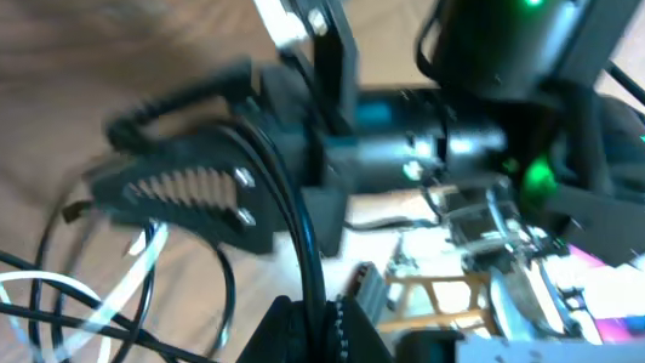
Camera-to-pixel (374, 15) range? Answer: 30.5 inches.
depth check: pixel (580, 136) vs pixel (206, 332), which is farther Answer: Pixel (206, 332).
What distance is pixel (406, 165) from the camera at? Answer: 7.1 inches.
